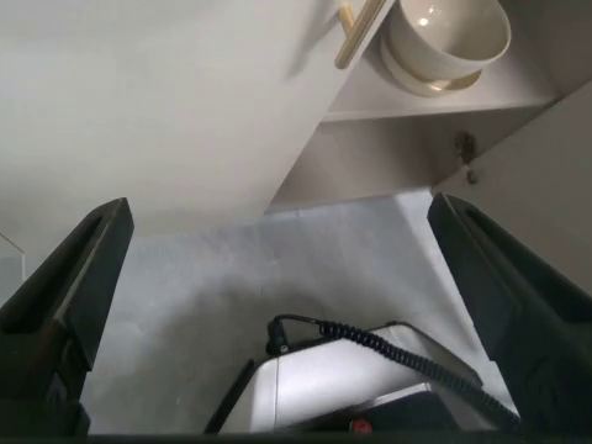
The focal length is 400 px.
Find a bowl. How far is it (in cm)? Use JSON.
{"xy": [449, 35], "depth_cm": 53.0}
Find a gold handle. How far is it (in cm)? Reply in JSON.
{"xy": [357, 26], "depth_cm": 29.5}
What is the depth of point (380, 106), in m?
0.471
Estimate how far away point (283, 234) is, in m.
0.868
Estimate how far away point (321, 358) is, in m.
0.559
